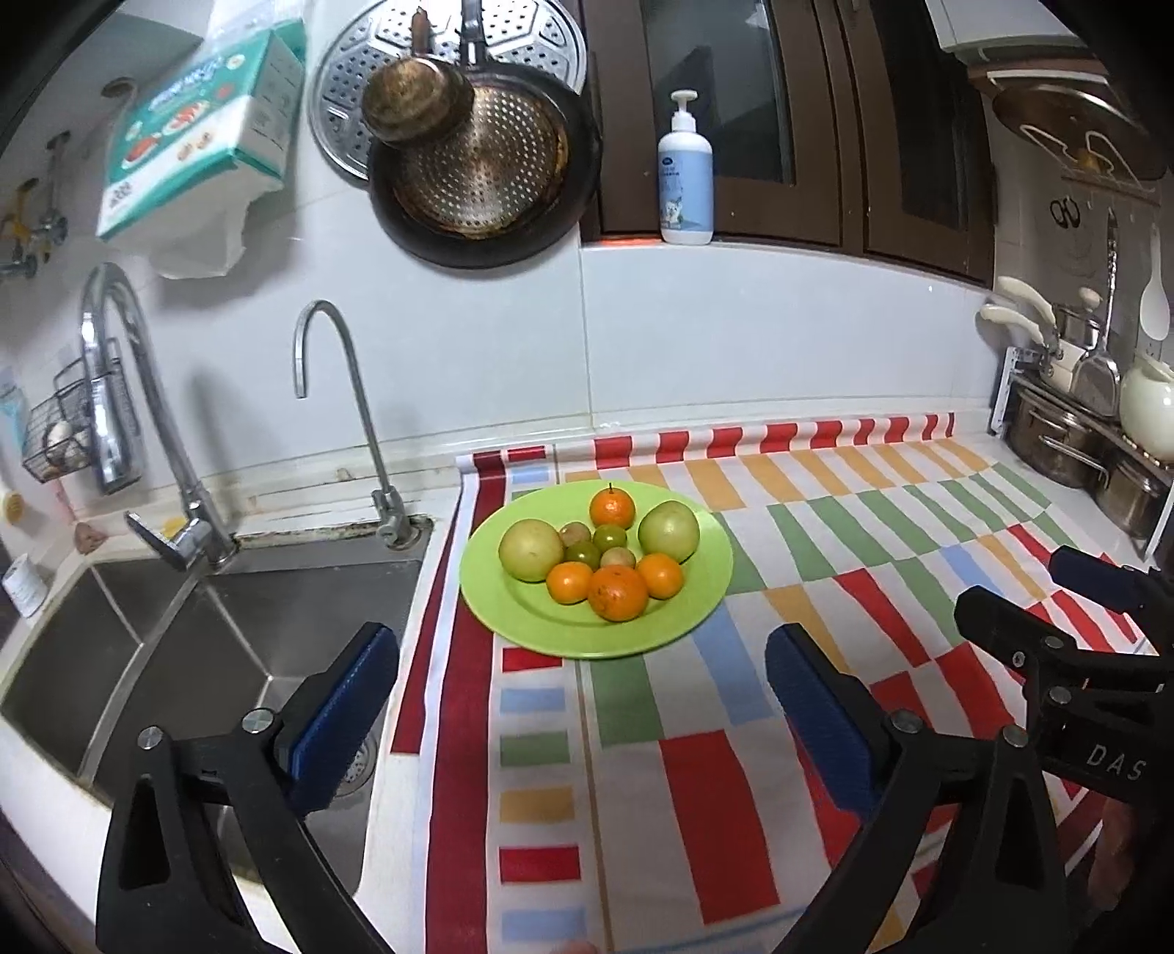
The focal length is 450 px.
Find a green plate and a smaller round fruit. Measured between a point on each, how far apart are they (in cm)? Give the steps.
Green plate: pixel (519, 610), depth ≈ 32.1 cm
Smaller round fruit: pixel (662, 574), depth ≈ 31.8 cm
Gap across the image ≈ 10.7 cm
Depth gap = 32.1 - 31.8 = 0.3 cm
Total distance = √(gap across the image² + depth gap²) = √(10.7² + 0.3²) = 10.7 cm
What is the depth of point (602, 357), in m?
0.47
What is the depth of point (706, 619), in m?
0.31
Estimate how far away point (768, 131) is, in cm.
39.9
